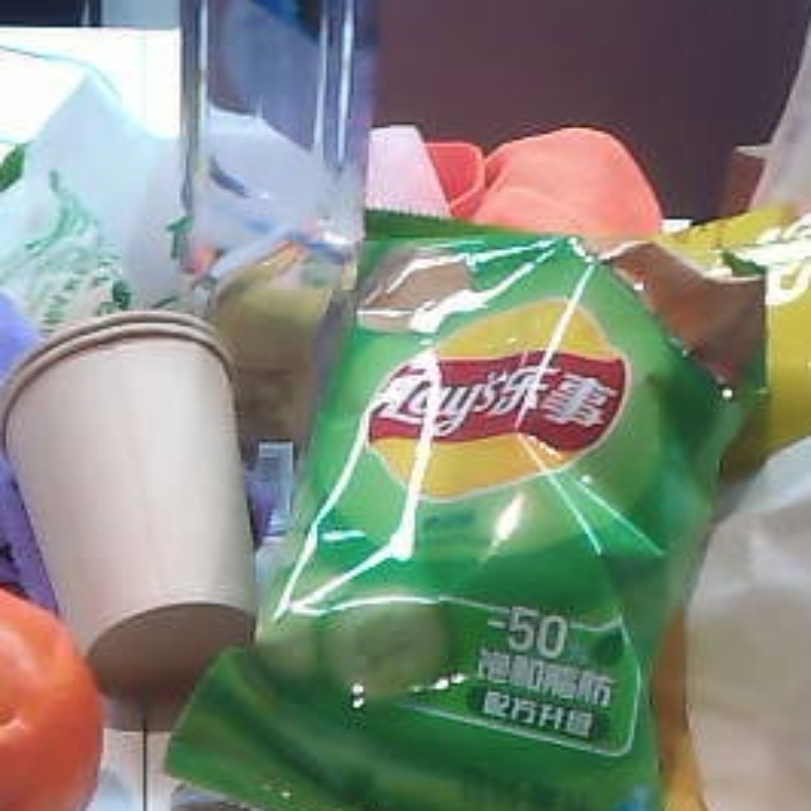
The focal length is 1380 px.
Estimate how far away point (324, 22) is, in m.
0.432
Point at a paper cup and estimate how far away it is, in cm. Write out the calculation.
Pixel: (117, 419)
Opposite edges: (104, 318), (151, 690)
Apparent size = √((151 − 104)² + (690 − 318)²) = 375 px
Physical size ≈ 11.1 cm
Depth = focal length × physical size ÷ apparent size = 1380 × 11.1 ÷ 375 = 40.8 cm
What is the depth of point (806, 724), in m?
0.358
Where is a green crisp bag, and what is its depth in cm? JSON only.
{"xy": [538, 400], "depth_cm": 33.7}
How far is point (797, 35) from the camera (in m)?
0.695
